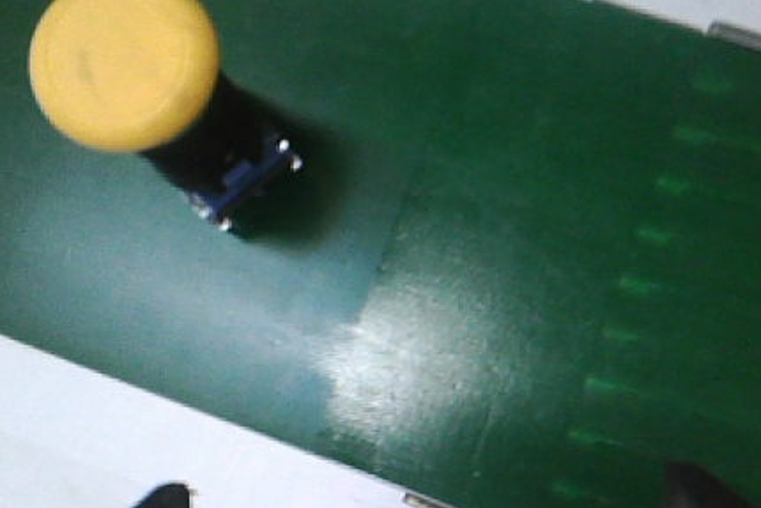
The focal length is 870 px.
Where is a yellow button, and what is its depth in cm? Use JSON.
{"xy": [124, 62], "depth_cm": 17.3}
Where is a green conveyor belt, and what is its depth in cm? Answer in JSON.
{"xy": [584, 245], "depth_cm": 23.6}
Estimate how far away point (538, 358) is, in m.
0.233
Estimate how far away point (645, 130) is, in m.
0.238
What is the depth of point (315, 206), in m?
0.242
